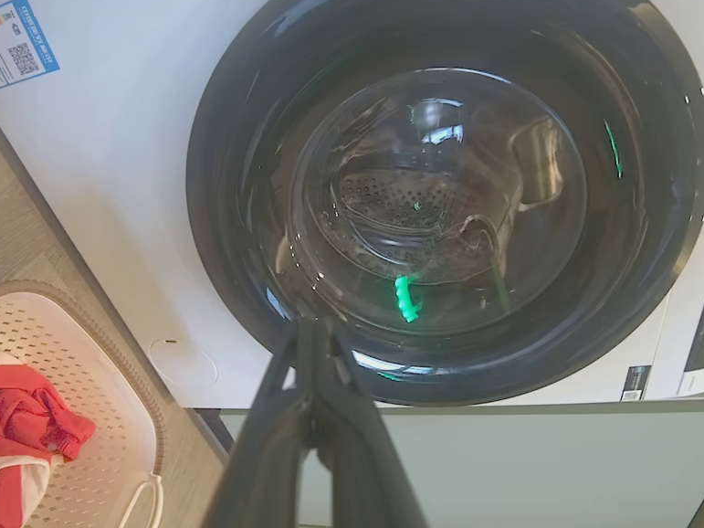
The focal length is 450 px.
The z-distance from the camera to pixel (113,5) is 38.8 cm.
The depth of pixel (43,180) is 51.8 cm.
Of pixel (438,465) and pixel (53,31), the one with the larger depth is pixel (438,465).
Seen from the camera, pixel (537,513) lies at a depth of 80.3 cm.
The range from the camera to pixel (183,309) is 60.2 cm.
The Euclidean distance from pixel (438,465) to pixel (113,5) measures 77.0 cm.
